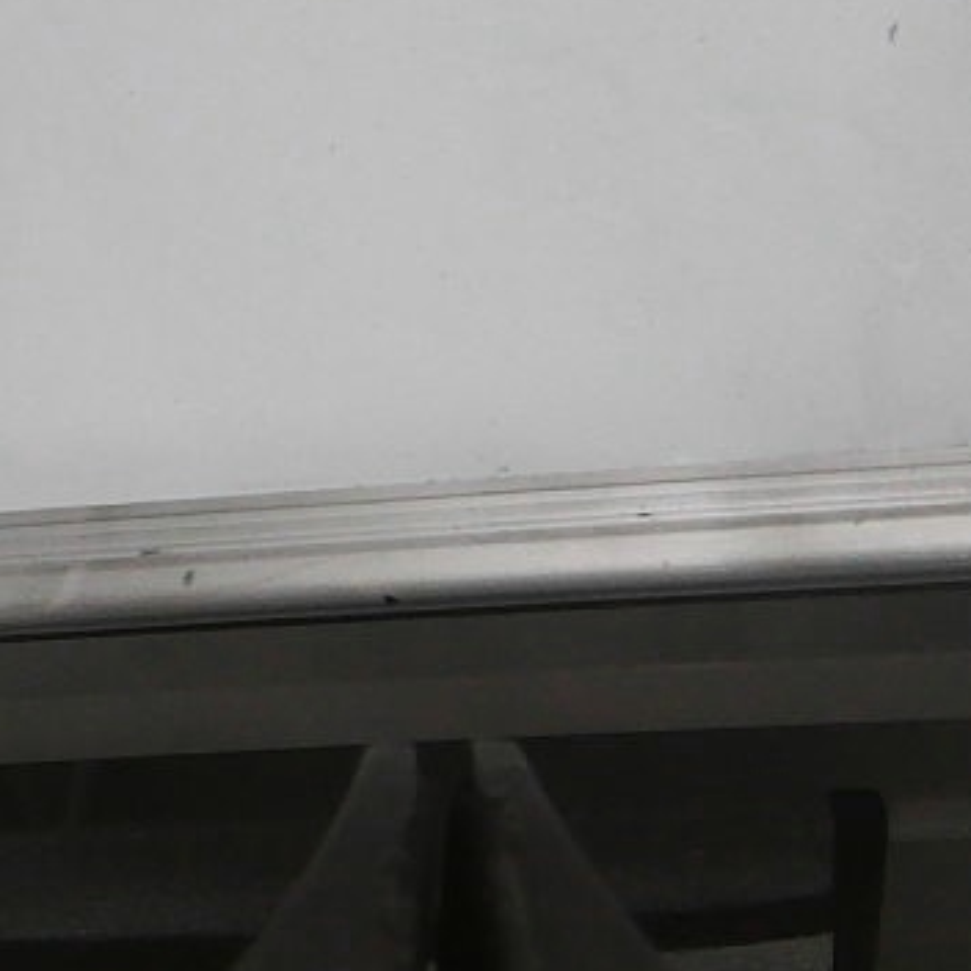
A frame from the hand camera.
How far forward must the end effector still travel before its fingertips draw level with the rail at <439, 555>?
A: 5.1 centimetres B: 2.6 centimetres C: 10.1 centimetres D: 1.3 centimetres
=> C
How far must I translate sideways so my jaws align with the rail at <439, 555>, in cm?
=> Right: 0.2 centimetres.
